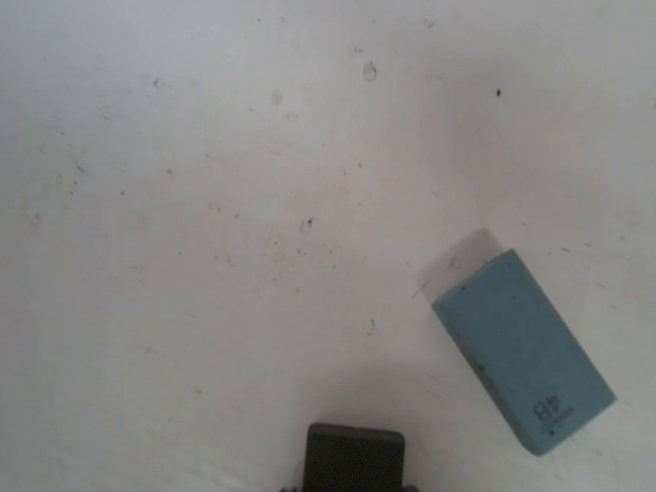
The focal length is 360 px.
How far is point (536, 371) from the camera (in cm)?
9.1
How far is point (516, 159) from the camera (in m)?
0.10
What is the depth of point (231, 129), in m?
0.10
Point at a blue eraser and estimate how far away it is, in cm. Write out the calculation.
Position in the image: (534, 368)
Edge pixels: (481, 382), (565, 325)
Size in pixels = √((565 - 481)² + (382 - 325)²) = 102 px
Physical size ≈ 2.5 cm
Distance from the camera = focal length · physical size / size in pixels = 360 · 2.5 / 102 = 8.8 cm
